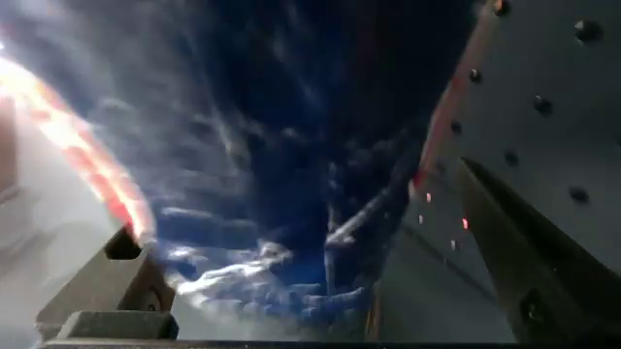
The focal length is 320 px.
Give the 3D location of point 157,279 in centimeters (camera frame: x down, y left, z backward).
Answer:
(2.9, 4.1, -8.6)

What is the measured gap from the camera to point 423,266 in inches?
8.62

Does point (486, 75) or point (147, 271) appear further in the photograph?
point (486, 75)

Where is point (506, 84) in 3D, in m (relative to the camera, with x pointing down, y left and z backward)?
(-0.034, -0.075, -0.120)

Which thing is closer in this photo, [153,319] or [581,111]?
[153,319]

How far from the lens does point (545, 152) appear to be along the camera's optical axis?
12.2 centimetres

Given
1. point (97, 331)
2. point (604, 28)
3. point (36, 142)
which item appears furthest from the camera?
point (36, 142)

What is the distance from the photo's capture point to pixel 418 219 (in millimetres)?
213

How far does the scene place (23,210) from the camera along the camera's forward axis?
0.269 meters

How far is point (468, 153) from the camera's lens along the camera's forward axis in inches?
5.95

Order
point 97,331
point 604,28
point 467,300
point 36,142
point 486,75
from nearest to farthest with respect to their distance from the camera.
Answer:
point 97,331, point 604,28, point 486,75, point 467,300, point 36,142

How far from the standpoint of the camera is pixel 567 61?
10.1 centimetres

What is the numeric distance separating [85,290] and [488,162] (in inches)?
6.11

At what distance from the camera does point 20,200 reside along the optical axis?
27.5 cm

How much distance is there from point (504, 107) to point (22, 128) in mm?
439

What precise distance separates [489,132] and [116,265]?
0.144m

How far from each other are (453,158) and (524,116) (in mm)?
43

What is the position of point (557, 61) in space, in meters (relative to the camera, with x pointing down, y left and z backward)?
(-0.037, -0.081, -0.103)

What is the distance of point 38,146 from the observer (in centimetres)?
31.8

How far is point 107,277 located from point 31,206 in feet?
0.903

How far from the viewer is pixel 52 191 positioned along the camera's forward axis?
0.930 ft

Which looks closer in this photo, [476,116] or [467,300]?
[476,116]

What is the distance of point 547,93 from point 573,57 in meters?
0.014
